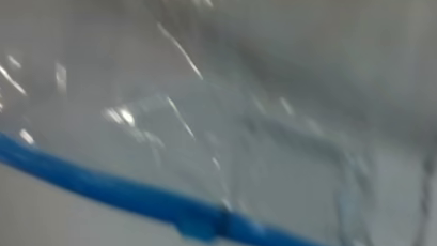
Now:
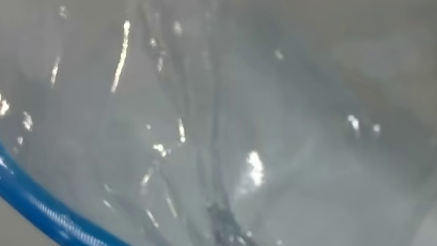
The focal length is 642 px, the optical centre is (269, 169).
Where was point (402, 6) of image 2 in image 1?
out of view
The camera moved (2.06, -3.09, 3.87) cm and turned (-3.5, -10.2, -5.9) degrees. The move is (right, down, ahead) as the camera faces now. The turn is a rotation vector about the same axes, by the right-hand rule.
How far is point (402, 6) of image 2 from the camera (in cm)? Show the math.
In image 1: out of view, so can't triangulate
Depth ≈ 12.9 cm
